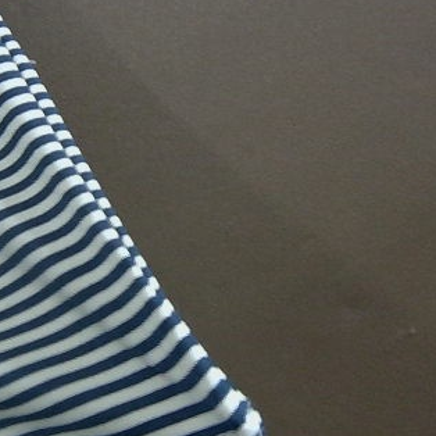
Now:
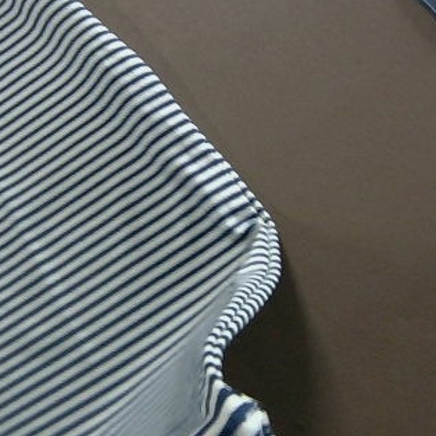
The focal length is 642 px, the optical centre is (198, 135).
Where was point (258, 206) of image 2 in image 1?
moved
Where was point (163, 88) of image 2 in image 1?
moved
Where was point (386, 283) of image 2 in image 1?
[329, 253]
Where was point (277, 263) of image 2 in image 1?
moved
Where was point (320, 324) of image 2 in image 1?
[228, 309]
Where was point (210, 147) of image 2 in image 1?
moved
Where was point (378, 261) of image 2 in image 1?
[319, 221]
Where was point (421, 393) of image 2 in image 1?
[371, 420]
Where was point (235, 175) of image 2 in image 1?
moved
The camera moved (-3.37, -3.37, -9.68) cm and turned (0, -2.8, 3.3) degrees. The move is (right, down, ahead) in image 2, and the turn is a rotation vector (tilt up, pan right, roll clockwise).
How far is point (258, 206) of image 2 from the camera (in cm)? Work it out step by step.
Same point in image 1: it moved, so can't triangulate
Depth ≈ 30.6 cm
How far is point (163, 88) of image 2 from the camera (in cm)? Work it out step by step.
Same point in image 1: it moved, so can't triangulate
Depth ≈ 32.7 cm
